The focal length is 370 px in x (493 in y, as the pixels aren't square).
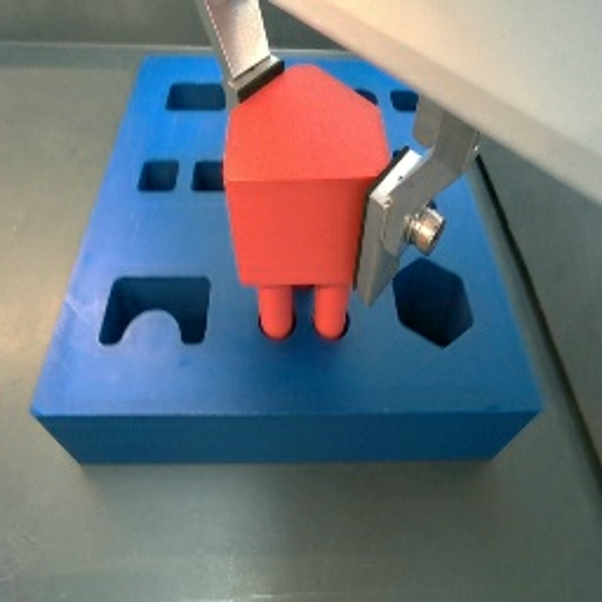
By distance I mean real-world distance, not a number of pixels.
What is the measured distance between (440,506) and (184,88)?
0.901 ft

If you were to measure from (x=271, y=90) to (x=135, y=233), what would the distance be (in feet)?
0.37

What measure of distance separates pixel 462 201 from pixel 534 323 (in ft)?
0.29

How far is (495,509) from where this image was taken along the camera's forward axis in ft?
0.64

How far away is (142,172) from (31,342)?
10.7 cm

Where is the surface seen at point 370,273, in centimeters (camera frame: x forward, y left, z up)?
(12.4, -2.6, 0.7)

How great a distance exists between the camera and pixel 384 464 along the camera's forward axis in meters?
0.20

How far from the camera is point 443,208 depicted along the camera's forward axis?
0.740ft

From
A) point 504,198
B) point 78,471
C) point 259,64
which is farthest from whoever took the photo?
point 504,198

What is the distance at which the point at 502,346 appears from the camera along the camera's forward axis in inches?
7.12

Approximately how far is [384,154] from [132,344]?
13.0 centimetres

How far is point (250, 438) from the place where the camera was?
17.7cm

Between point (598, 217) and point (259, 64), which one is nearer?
point (259, 64)

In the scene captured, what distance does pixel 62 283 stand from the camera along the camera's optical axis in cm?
25.3

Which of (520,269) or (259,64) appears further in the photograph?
(520,269)

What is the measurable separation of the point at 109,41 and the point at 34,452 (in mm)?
350

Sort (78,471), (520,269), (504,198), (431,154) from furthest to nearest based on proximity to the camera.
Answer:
1. (504,198)
2. (520,269)
3. (78,471)
4. (431,154)

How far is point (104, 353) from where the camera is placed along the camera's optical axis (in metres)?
0.17

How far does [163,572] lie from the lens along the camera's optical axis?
17.6 cm

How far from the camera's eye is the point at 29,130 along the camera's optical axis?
0.33 m

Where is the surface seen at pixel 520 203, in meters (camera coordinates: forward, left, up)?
(0.281, -0.175, 0.056)

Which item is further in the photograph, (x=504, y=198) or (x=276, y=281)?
(x=504, y=198)

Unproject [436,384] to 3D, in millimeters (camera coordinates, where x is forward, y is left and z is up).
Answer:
(170, -66, -29)
